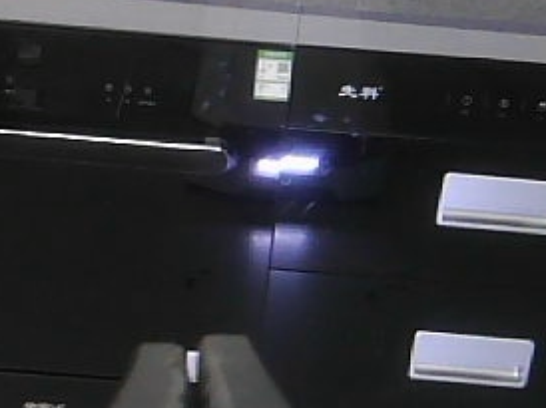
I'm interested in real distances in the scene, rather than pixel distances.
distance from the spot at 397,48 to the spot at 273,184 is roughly 0.8 ft
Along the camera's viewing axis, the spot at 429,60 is 4.1 ft out.
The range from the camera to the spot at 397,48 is 4.0 ft.
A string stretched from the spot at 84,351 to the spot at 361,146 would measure 1.6 ft.
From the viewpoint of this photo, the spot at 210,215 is 4.3 ft away.
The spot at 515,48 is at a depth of 4.1 ft.
